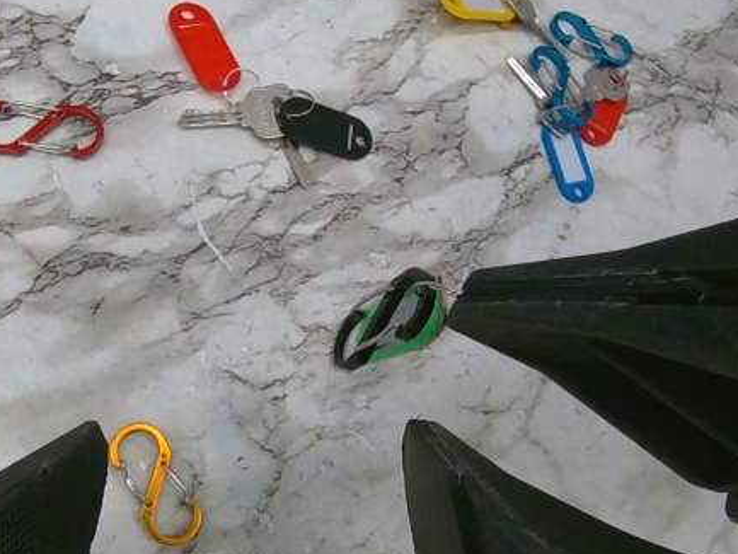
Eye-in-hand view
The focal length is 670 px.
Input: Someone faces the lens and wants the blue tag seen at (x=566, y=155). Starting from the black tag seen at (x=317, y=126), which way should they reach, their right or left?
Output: left
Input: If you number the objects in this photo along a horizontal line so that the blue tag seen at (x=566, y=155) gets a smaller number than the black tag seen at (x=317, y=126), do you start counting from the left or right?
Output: right
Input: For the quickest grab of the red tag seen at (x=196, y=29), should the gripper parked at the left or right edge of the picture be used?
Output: left
